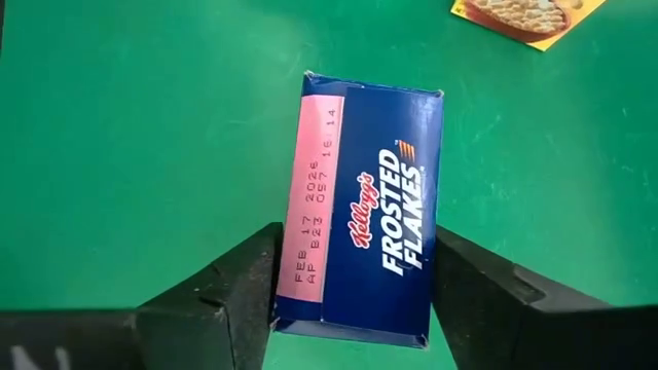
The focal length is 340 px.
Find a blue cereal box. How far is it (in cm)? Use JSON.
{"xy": [357, 256], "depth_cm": 8.3}
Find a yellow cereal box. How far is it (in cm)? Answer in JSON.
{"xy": [536, 21], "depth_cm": 21.2}
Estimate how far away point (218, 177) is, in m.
0.209
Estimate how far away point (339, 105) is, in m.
0.091
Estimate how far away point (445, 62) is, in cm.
22.7
